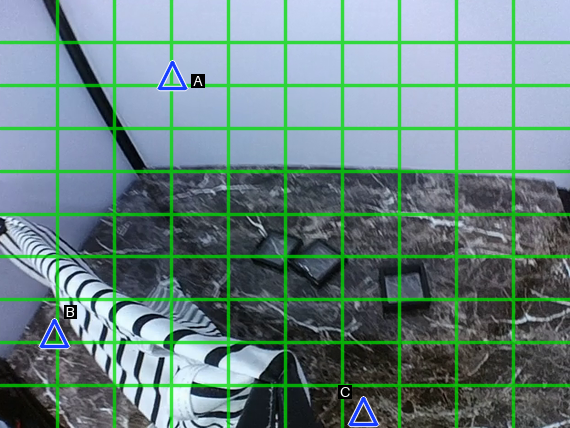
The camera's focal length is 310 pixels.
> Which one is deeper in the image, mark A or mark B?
mark A
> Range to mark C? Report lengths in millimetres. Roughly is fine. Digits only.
326
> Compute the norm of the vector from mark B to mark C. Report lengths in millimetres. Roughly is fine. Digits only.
629
